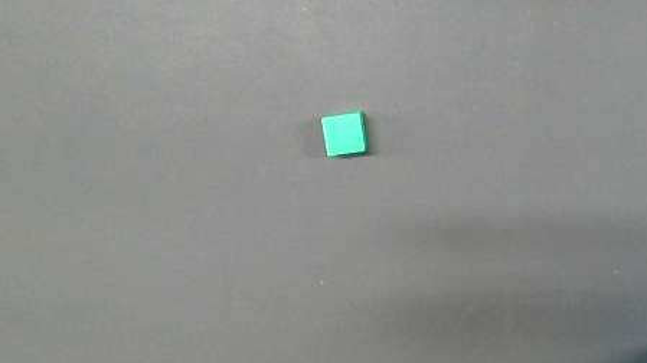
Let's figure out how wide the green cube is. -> 0.038 m
